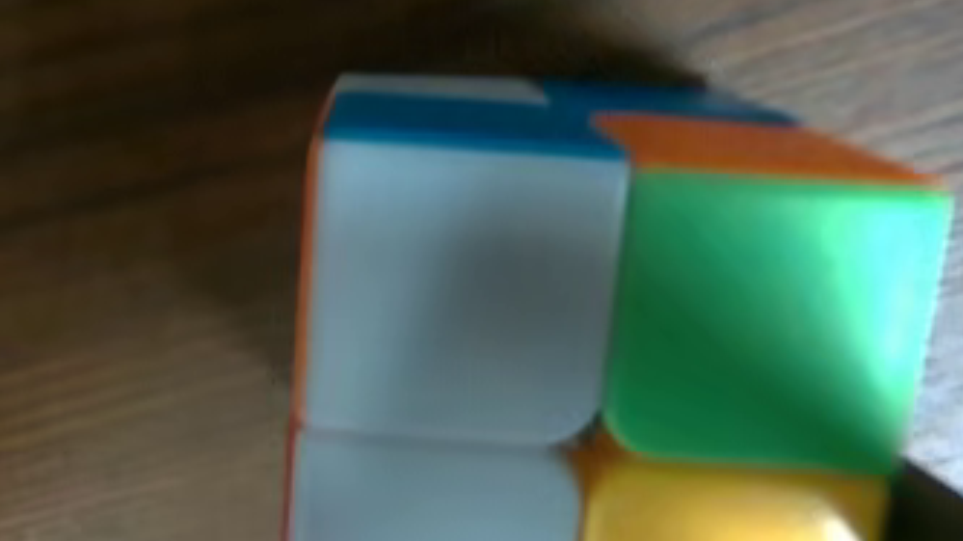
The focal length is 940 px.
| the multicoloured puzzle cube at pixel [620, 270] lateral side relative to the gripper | right |
